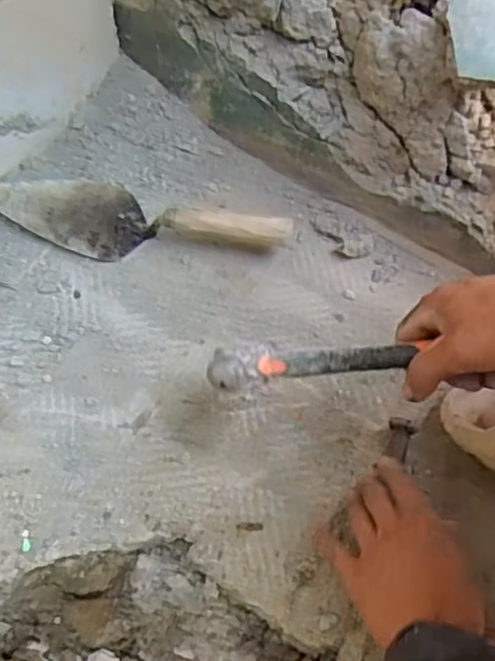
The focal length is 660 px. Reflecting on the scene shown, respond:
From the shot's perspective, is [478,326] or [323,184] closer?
[478,326]

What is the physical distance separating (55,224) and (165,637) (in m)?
0.422

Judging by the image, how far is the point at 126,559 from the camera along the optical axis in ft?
1.908

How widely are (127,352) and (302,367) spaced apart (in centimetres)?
22.0

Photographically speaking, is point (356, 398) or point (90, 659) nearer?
point (90, 659)

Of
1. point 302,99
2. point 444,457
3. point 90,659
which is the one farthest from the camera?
point 302,99

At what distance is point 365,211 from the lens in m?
0.736

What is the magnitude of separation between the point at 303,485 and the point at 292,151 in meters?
0.358

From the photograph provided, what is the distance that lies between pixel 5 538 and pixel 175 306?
10.73 inches

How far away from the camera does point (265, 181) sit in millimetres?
769

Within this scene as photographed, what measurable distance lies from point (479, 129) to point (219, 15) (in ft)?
0.920

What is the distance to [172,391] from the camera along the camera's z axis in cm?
64.2

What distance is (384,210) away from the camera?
2.356 ft

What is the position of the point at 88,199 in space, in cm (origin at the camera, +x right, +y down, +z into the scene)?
(-17.4, -14.2, 72.0)

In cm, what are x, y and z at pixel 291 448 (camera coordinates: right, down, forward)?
(4.1, 11.1, 62.3)

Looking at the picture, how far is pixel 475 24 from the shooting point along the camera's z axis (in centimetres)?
56.0

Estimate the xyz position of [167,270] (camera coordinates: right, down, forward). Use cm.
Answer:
(-8.5, -6.4, 70.6)

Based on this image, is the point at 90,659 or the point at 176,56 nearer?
the point at 90,659

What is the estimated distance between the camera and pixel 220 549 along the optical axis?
22.63 inches

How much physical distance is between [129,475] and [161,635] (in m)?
0.142

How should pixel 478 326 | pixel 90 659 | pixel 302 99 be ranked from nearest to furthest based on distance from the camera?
pixel 478 326 → pixel 90 659 → pixel 302 99

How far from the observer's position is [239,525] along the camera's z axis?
1.921ft

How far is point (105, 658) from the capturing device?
557mm
